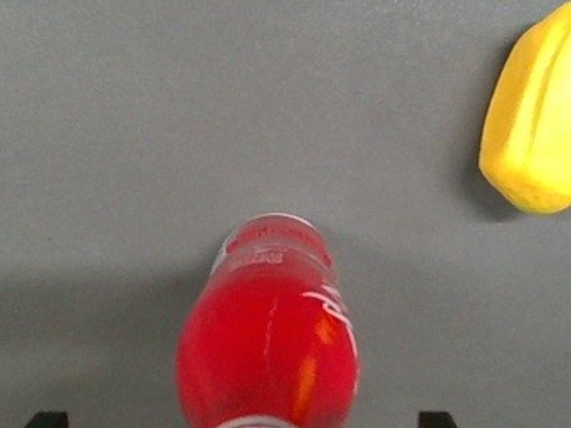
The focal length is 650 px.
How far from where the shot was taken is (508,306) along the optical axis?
0.979 ft

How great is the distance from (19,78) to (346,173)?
148 millimetres

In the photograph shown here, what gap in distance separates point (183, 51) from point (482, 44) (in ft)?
0.42

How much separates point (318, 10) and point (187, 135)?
0.08 metres

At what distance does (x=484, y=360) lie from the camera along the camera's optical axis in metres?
0.30

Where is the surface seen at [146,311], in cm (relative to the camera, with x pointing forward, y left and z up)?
(29.5, 6.3, -4.4)

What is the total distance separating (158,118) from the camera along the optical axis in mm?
280

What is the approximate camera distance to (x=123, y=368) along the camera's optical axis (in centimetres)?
29.9

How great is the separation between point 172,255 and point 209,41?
0.10m

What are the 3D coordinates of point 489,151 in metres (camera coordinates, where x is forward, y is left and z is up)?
(0.273, -0.086, 0.026)

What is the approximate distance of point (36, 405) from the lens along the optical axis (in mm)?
301

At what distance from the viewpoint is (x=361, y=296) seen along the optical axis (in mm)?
296

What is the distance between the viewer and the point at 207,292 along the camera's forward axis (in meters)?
0.19

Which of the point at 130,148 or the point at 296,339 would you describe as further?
the point at 130,148

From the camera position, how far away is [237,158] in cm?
28.4

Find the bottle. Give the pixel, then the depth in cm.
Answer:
(267, 376), 14.7 cm

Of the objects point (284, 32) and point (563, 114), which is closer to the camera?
point (563, 114)
